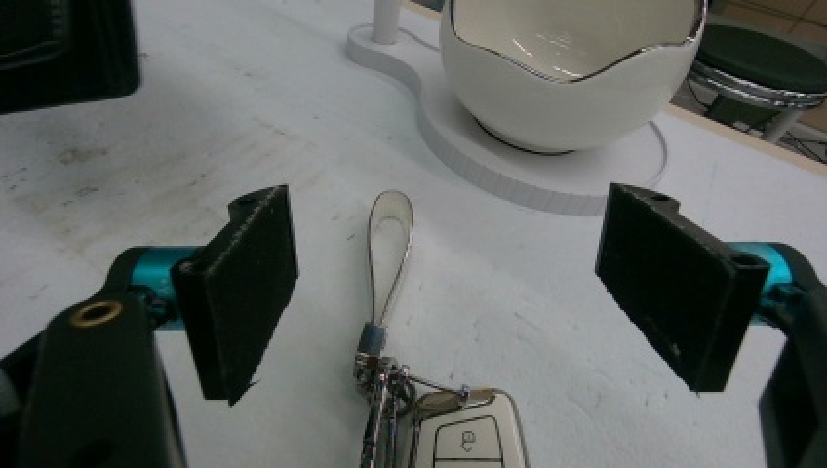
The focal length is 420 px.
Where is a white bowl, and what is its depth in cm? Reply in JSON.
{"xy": [566, 69], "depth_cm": 27.0}
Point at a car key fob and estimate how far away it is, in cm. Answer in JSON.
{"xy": [467, 433], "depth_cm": 12.8}
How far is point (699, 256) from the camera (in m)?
0.079
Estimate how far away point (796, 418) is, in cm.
6.2
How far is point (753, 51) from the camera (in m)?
0.905
